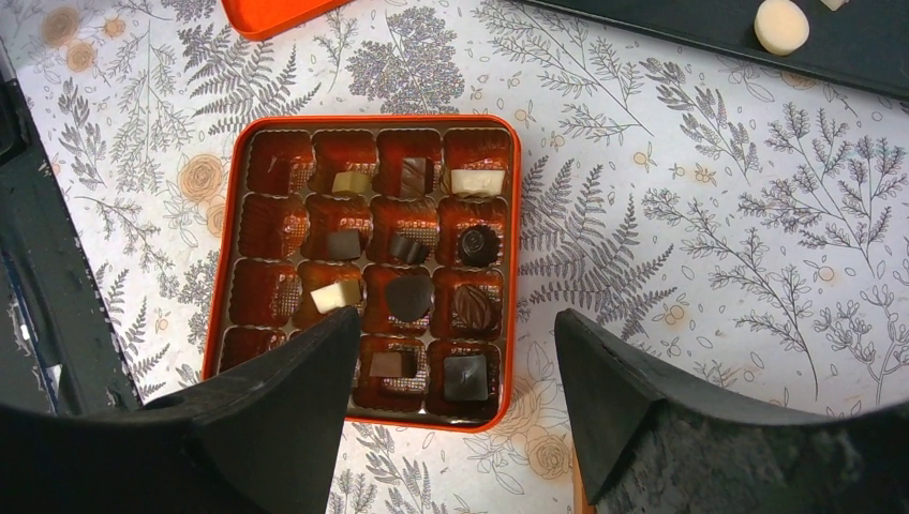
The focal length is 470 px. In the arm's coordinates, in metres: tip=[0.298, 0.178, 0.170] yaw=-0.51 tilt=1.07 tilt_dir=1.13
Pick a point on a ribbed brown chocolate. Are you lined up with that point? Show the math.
Ribbed brown chocolate: at (475, 307)
Going straight down, the gripper lands at: (493, 335)
Offset right in the image: about -0.011 m
Offset up in the image: about 0.018 m
Image right, in the arm's axes = (cos(yaw), sin(yaw)) = (cos(-0.51), sin(-0.51)) = (0.873, -0.488)
Image up, in the arm's axes = (-sin(yaw), cos(yaw)) = (0.488, 0.873)
Move = offset right * image right + offset up * image up = -0.011 * (0.873, -0.488) + 0.018 * (0.488, 0.873) = (-0.001, 0.021) m
New position = tip + move = (0.298, 0.178) + (-0.001, 0.021) = (0.297, 0.199) m
Length of the move = sqrt((-0.001)^2 + 0.021^2) = 0.021 m
Lined up (within 0.02 m)? 0.021 >= 0.02, so no
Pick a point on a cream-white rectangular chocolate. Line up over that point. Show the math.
Cream-white rectangular chocolate: at (339, 295)
Going straight down, the gripper lands at: (493, 335)
Offset right in the image: about -0.096 m
Offset up in the image: about 0.026 m
Image right, in the arm's axes = (cos(yaw), sin(yaw)) = (cos(-0.51), sin(-0.51)) = (0.873, -0.488)
Image up, in the arm's axes = (-sin(yaw), cos(yaw)) = (0.488, 0.873)
Move = offset right * image right + offset up * image up = -0.096 * (0.873, -0.488) + 0.026 * (0.488, 0.873) = (-0.071, 0.070) m
New position = tip + move = (0.298, 0.178) + (-0.071, 0.070) = (0.227, 0.248) m
Length of the move = sqrt((-0.071)^2 + 0.070^2) = 0.100 m
Already lined up (within 0.02 m)? 0.100 >= 0.02, so no
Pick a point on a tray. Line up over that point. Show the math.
Tray: at (295, 150)
Going straight down, the gripper lands at: (493, 335)
Offset right in the image: about -0.134 m
Offset up in the image: about 0.129 m
Image right, in the arm's axes = (cos(yaw), sin(yaw)) = (cos(-0.51), sin(-0.51)) = (0.873, -0.488)
Image up, in the arm's axes = (-sin(yaw), cos(yaw)) = (0.488, 0.873)
Move = offset right * image right + offset up * image up = -0.134 * (0.873, -0.488) + 0.129 * (0.488, 0.873) = (-0.054, 0.178) m
New position = tip + move = (0.298, 0.178) + (-0.054, 0.178) = (0.244, 0.356) m
Length of the move = sqrt((-0.054)^2 + 0.178^2) = 0.186 m
Already lined up (within 0.02 m)? 0.186 >= 0.02, so no
